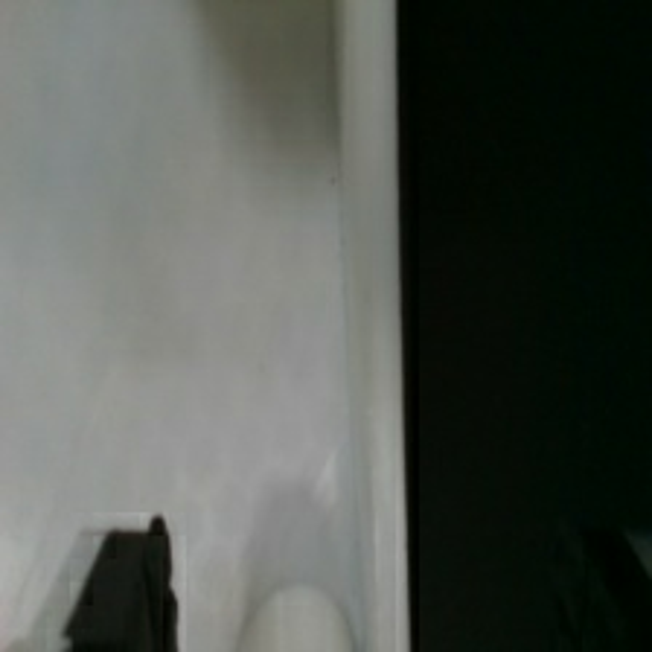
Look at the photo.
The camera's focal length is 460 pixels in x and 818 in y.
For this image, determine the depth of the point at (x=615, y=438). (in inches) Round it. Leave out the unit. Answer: 6
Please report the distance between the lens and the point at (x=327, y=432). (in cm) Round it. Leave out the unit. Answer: 11
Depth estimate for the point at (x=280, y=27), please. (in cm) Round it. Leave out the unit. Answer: 10
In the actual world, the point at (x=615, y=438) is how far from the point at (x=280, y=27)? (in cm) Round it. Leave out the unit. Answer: 13
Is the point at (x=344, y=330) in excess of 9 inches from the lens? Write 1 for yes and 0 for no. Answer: 0
